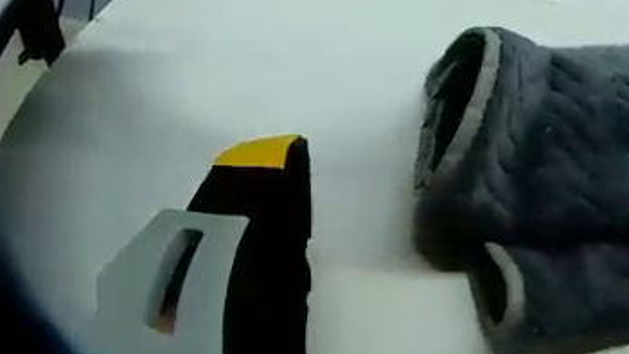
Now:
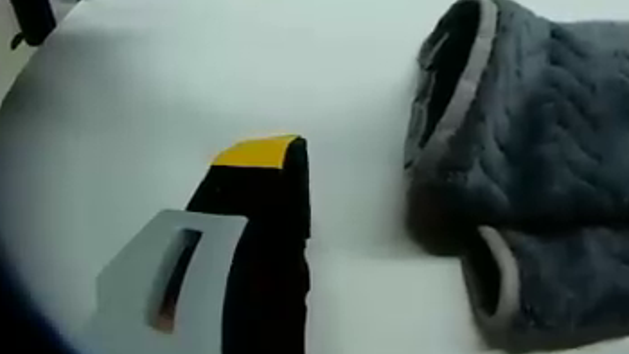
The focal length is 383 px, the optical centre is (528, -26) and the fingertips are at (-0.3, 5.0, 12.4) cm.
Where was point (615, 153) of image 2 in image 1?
[613, 173]
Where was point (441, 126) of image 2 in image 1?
[450, 150]
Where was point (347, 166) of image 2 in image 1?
[355, 184]
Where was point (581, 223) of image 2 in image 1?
[582, 240]
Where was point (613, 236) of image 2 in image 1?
[613, 251]
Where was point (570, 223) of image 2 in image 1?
[572, 240]
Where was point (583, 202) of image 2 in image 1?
[583, 220]
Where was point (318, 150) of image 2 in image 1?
[326, 168]
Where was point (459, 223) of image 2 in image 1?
[465, 240]
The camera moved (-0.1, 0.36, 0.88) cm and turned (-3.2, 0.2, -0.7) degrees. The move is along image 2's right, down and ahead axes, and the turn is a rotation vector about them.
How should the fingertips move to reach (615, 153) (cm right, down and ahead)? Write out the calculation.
Match in image 1: (613, 173)
Lens distortion: too large to triangulate
Depth ≈ 15.6 cm
Right of the camera ≈ 3.9 cm
Down from the camera ≈ 8.1 cm
From the fingertips = (right, down, depth) − fingertips = (3.9, 8.1, 15.6) − (-0.3, 5.0, 12.4) = (4.2, 3.1, 3.2) cm
Between the fingers? no
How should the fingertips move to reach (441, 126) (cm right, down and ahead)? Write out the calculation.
Match in image 1: (450, 150)
Lens distortion: too large to triangulate
Depth ≈ 12.6 cm
Right of the camera ≈ -3.1 cm
Down from the camera ≈ 5.4 cm
From the fingertips = (right, down, depth) − fingertips = (-3.1, 5.4, 12.6) − (-0.3, 5.0, 12.4) = (-2.8, 0.4, 0.2) cm
Between the fingers? maybe
